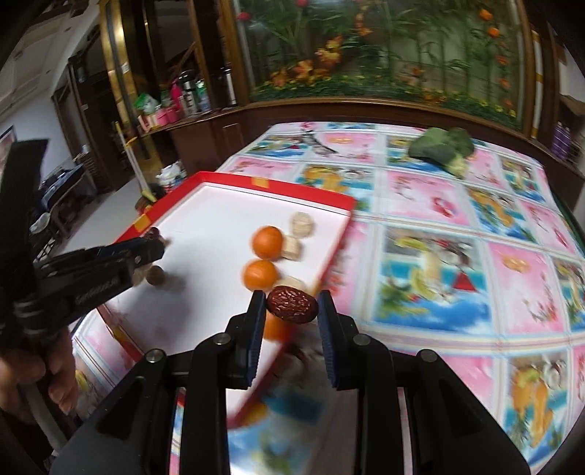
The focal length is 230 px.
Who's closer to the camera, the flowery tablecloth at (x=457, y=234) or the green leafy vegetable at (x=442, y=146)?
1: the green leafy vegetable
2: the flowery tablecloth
2

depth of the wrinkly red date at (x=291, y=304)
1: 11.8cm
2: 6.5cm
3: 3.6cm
1

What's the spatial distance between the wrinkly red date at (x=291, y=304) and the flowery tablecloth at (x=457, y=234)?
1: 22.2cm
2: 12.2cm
1

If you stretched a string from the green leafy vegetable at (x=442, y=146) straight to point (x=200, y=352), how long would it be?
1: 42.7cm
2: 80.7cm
1

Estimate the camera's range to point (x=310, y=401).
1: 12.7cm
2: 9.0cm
1

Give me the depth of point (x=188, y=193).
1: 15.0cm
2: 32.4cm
2

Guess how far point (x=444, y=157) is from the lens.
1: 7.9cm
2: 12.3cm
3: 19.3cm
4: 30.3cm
4

